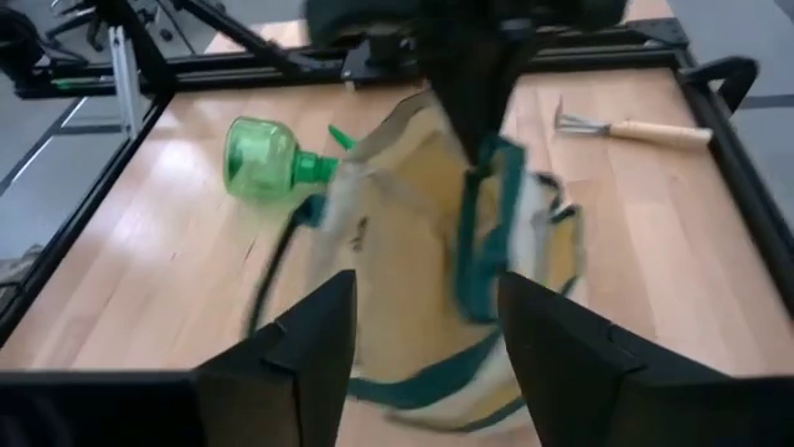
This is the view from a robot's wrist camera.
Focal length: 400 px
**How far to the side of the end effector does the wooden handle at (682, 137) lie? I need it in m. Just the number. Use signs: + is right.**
+0.294

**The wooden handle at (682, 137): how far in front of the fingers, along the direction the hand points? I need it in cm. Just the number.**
33.6

